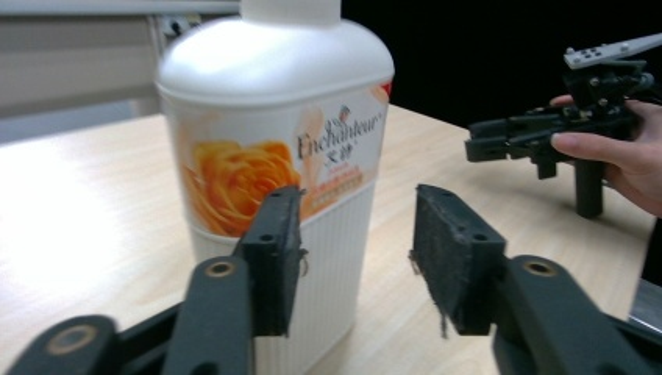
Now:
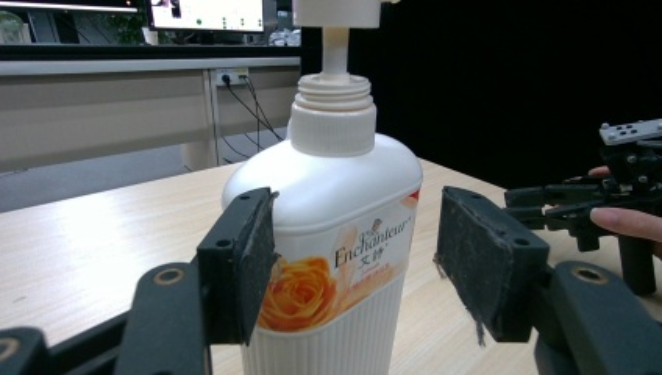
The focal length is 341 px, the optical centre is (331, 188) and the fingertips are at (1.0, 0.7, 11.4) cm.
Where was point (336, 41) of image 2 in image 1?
out of view
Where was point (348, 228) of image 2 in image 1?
[312, 111]
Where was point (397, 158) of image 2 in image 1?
[366, 40]
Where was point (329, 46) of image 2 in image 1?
out of view
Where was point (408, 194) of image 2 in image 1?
[379, 83]
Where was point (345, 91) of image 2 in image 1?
out of view
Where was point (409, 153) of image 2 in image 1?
[380, 40]
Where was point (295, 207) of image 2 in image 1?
[248, 77]
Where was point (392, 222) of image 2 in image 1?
[361, 115]
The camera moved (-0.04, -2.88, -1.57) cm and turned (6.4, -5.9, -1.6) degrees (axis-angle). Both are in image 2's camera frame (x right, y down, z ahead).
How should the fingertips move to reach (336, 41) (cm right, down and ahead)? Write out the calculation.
In image 1: out of view, so can't triangulate
Depth by eye ≈ 12.3 cm
Right of the camera = (x − centre x) × depth / focal length = (336 − 331) × 12.3 / 341 = 0.2 cm
Down from the camera = (y − centre y) × depth / focal length = (41 − 188) × 12.3 / 341 = -5.3 cm
Offset = (right, down, depth) − fingertips = (0.2, -5.3, 12.3) − (1.0, 0.7, 11.4) = (-0.8, -6.0, 0.9) cm
Between the fingers? no
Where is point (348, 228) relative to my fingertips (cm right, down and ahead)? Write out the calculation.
In image 1: (312, 111)
Lens distortion: small
Corrected for the turn = (312, 111) rotated by (-6.4, 5.9, 1.6) degrees = (349, 150)
Parallax in y = 150 − 228 = -78 px
Pixels from centre = 150 − 188 = -38 px
Depth = (focal length × move down − pixels from centre × move ahead) / parallax = (341 × (-2.88) − (-38) × (-1.57)) / (-78) = (-982.08 − 59.66) / (-78) = -1041.74 / (-78) = 13.4 cm
Right of the camera = (x − centre x) × depth / focal length = (348 − 331) × 13.4 / 341 = 0.7 cm
Down from the camera = (y − centre y) × depth / focal length = (228 − 188) × 13.4 / 341 = 1.6 cm
Offset = (right, down, depth) − fingertips = (0.7, 1.6, 13.4) − (1.0, 0.7, 11.4) = (-0.3, 0.9, 2.0) cm
Between the fingers? no
